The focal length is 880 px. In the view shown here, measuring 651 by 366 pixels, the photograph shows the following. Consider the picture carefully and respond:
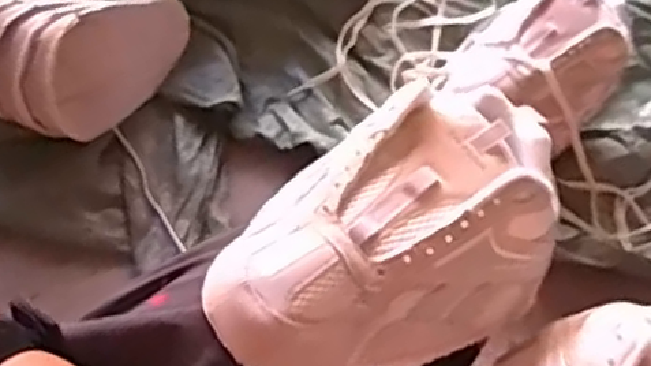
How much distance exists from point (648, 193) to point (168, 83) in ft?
1.903

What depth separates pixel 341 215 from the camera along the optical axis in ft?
1.644

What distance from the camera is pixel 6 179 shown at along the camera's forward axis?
97.6 centimetres

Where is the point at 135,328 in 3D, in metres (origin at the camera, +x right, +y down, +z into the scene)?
(-0.102, 0.077, 0.476)

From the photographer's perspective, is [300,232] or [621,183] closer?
[300,232]

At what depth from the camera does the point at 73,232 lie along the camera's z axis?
0.967 metres

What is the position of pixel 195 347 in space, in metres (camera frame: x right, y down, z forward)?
(-0.069, 0.086, 0.469)

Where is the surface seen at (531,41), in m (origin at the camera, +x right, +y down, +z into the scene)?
(0.227, -0.157, 0.970)

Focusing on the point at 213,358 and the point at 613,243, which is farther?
the point at 613,243

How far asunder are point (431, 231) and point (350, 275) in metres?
0.051

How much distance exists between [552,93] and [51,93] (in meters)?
0.553

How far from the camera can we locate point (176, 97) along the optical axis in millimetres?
1045

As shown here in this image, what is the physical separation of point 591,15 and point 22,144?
65.5cm

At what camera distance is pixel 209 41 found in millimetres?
1045

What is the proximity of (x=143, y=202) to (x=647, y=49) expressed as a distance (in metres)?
0.650

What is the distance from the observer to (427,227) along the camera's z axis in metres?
0.487

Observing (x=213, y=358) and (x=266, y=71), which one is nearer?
(x=213, y=358)

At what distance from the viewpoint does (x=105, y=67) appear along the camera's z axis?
39.11 inches

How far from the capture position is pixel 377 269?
0.483 meters

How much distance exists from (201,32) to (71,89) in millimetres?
175

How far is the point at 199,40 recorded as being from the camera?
1044 mm
